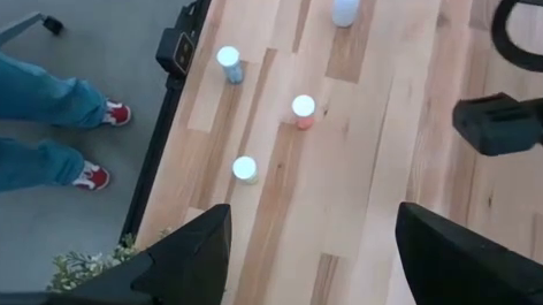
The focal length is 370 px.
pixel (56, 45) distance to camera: 150cm
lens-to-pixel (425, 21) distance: 52cm
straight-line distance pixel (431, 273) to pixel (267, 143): 41cm
